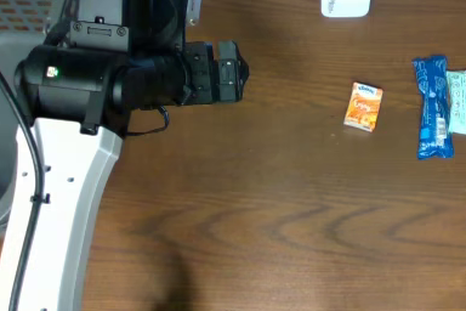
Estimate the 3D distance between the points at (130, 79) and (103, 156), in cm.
6.5
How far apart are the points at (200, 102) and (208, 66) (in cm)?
3.9
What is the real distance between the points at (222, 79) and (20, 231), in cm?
26.3
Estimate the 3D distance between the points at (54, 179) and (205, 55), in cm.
22.2
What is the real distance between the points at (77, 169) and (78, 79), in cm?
6.8
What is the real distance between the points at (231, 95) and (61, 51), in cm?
19.8
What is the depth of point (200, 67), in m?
0.577
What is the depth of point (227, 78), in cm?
59.1
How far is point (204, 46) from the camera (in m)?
0.572
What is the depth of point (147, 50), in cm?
54.0
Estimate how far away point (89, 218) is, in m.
0.427
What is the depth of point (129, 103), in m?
0.446
